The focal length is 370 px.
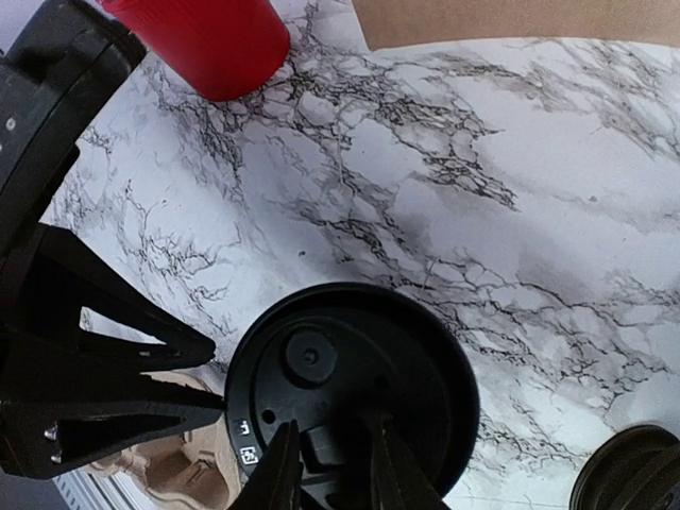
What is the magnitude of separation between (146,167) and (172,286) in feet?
0.423

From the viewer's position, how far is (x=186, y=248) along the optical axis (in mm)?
281

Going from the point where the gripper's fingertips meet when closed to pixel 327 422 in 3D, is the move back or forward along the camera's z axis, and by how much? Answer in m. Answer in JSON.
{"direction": "forward", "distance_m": 0.020}

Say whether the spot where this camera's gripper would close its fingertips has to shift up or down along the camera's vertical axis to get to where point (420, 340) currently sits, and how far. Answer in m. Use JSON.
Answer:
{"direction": "up", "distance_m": 0.022}

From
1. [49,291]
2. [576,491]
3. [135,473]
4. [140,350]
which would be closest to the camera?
[49,291]

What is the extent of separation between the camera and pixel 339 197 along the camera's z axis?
9.82 inches

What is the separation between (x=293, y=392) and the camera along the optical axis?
0.392 feet

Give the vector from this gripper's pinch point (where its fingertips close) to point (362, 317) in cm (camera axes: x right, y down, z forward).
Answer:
(1.0, -2.9, 3.1)

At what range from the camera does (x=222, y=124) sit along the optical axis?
0.299 m

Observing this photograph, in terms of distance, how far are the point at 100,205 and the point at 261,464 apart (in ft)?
1.185

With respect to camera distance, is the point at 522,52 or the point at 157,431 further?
the point at 522,52

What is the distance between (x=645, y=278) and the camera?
0.174 metres

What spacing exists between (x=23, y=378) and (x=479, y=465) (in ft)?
0.743

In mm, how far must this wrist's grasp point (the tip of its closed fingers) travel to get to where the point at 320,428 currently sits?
21

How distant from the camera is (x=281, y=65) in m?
0.294

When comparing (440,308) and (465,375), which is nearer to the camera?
(465,375)

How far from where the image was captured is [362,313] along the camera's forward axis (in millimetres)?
125

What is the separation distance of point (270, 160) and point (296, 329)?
18.1 centimetres

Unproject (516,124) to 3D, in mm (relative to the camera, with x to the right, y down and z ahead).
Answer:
(128, -88, 221)

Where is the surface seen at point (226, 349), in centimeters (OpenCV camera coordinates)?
(-7.5, 7.0, 25.1)

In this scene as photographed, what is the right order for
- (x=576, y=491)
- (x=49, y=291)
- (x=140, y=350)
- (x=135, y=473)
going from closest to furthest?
(x=49, y=291) → (x=140, y=350) → (x=576, y=491) → (x=135, y=473)

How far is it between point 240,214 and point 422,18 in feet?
0.665

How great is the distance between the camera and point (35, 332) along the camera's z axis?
10.3 cm

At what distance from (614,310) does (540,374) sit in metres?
0.063

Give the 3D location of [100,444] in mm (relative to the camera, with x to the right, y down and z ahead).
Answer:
(-81, 68, 99)

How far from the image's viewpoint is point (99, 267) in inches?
4.45

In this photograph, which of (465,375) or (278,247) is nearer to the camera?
(465,375)
